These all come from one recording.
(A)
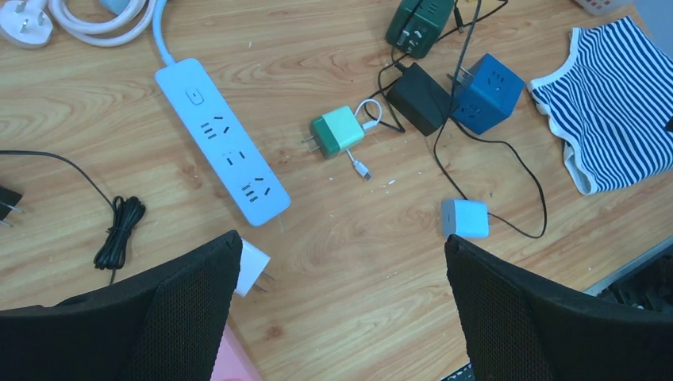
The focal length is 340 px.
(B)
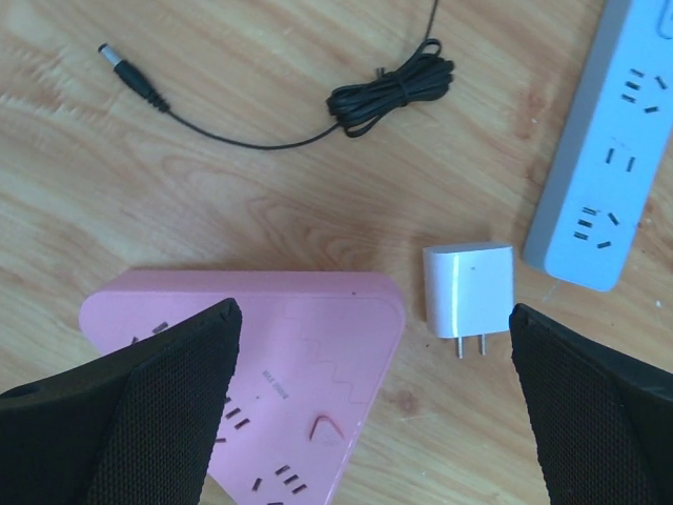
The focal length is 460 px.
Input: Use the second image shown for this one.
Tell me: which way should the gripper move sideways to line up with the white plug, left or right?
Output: right
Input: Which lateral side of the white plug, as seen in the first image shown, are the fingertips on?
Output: right
